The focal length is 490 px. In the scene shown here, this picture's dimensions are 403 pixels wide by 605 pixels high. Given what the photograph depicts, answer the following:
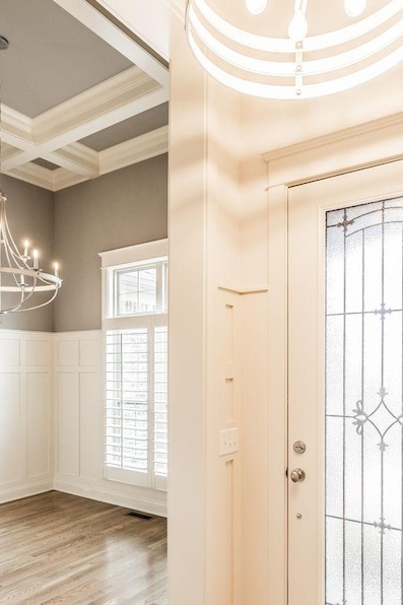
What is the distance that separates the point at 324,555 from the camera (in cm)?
218

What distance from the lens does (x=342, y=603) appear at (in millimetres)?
2123

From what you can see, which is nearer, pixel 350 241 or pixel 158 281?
pixel 350 241

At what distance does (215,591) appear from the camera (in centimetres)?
228

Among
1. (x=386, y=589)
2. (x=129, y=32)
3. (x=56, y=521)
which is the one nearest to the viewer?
(x=386, y=589)

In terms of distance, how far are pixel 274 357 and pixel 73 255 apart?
3.80 metres

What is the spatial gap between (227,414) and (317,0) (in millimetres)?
2076

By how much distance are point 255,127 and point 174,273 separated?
887 mm

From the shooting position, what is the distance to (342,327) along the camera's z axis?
219cm

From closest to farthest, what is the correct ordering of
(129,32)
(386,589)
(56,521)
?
(386,589) < (129,32) < (56,521)

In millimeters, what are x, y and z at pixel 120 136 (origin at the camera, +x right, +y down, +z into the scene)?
(-800, -1657, 4942)

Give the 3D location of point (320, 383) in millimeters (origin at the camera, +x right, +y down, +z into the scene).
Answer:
(557, 377, 2231)

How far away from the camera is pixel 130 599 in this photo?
3.02 m

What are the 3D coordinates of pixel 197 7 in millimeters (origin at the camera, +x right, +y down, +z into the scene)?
(-8, -786, 1306)

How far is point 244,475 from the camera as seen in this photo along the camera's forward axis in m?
2.47

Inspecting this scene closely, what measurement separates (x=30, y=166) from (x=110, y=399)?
2734mm

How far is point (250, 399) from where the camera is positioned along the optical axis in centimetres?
247

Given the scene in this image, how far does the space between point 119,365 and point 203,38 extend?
4019 millimetres

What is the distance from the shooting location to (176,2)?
7.13 feet

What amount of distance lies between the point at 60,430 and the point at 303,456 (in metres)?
3.98

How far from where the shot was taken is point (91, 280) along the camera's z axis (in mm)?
5385

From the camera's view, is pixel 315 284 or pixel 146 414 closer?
pixel 315 284

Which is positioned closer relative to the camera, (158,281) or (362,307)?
(362,307)
